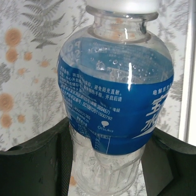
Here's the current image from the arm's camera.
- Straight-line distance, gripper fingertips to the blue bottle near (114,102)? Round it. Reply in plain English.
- The blue bottle near (114,102) is 8 cm away.
